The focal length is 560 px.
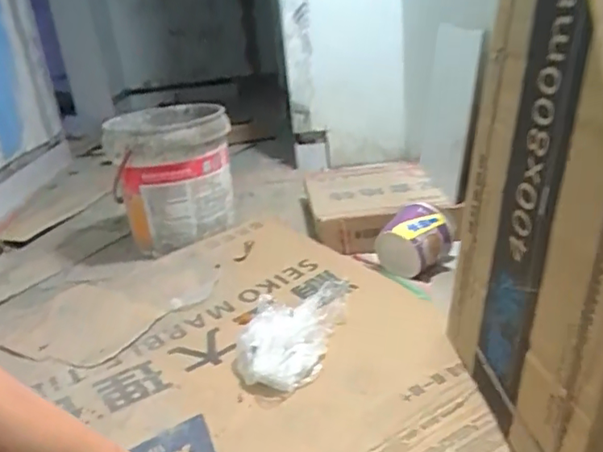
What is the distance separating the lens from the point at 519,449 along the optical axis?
2.302 feet

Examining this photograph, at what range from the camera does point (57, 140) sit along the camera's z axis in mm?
2428

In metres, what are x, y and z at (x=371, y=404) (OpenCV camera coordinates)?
(0.103, 0.264, 0.822)

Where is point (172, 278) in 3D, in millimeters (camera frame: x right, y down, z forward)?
(-300, 123, 1296)

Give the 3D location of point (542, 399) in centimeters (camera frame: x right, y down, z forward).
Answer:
(28.6, 20.6, 66.0)

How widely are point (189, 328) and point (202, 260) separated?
347 millimetres

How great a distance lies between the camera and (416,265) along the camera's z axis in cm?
116.1

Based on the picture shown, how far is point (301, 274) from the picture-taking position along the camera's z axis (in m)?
1.205

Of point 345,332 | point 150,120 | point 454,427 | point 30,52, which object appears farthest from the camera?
point 30,52

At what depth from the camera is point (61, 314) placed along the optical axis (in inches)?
47.39

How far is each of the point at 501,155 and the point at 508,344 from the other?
0.257 m

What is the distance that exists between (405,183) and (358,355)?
2.167 feet

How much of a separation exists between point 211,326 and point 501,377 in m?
0.550

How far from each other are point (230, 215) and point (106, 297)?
1.255ft

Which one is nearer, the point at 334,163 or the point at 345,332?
the point at 345,332

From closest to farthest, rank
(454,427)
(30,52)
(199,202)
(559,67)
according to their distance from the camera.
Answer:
(559,67) → (454,427) → (199,202) → (30,52)

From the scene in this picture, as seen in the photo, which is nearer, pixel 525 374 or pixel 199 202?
pixel 525 374

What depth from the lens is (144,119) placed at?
4.997 feet

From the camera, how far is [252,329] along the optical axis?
0.956 meters

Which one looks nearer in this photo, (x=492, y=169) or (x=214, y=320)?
(x=492, y=169)

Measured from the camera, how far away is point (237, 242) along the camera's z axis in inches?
54.54

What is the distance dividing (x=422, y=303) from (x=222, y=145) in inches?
27.18

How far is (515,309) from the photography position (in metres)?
0.735
